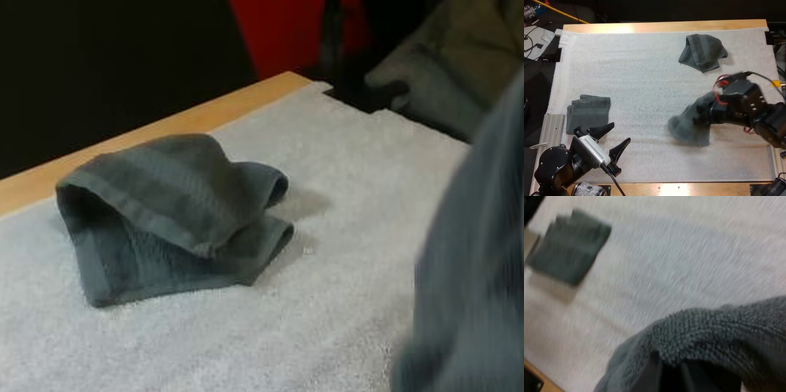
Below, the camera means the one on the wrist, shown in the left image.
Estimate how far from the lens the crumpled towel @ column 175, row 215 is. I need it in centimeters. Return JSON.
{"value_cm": 59.5}

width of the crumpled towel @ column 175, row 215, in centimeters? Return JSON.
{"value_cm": 12.1}

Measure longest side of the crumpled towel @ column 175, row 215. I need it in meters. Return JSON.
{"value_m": 0.172}

